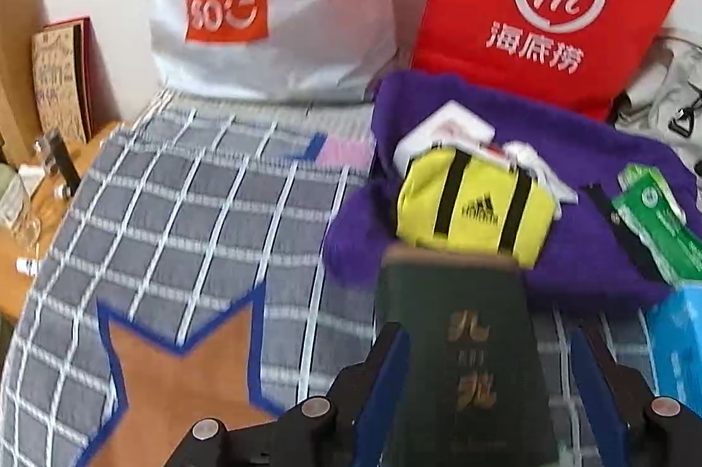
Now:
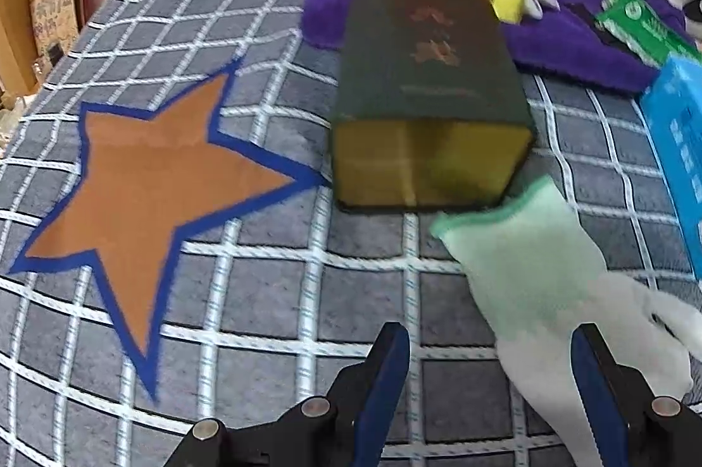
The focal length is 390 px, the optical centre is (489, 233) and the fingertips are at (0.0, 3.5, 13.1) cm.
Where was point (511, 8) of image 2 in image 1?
[534, 246]
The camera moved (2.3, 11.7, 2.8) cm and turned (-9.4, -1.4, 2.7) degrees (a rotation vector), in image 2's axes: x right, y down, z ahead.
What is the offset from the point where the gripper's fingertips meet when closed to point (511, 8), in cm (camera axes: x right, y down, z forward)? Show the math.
Same point in image 1: (534, 246)
Lens distortion: too large to triangulate
Depth ≈ 24.2 cm
Right of the camera ≈ 1.5 cm
Down from the camera ≈ -15.9 cm
From the fingertips = (right, down, depth) − fingertips = (1.5, -15.9, 24.2) − (0.0, 3.5, 13.1) = (1.5, -19.4, 11.1) cm
Between the fingers? no
